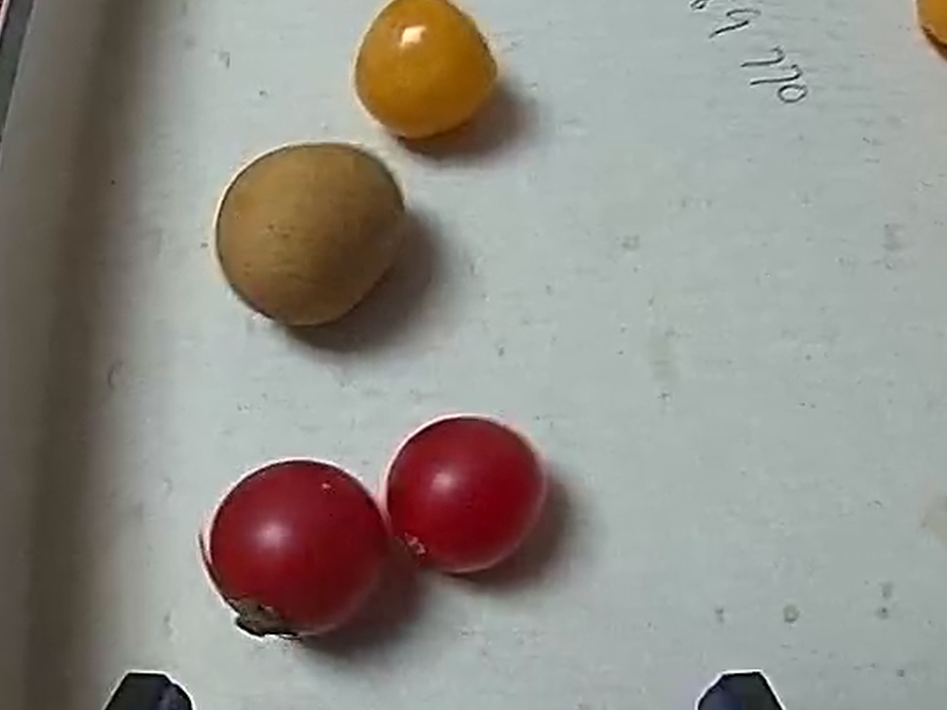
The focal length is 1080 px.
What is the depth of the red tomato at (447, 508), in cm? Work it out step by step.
Real span ≈ 2.0 cm
Edges: (407, 549), (520, 436)
Span in the image = √((520 - 407)² + (549 - 436)²) = 160 px
Depth = focal length · real span / span in the image = 1080 · 2.0 / 160 = 13.5 cm
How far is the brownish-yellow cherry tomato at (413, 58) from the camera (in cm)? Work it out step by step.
Real span ≈ 2.1 cm
Edges: (374, 19), (472, 117)
Span in the image = √((472 - 374)² + (117 - 19)²) = 139 px
Depth = focal length · real span / span in the image = 1080 · 2.1 / 139 = 16.3 cm
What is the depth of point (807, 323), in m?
0.157
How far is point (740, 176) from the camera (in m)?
0.165
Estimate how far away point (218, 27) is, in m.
0.180
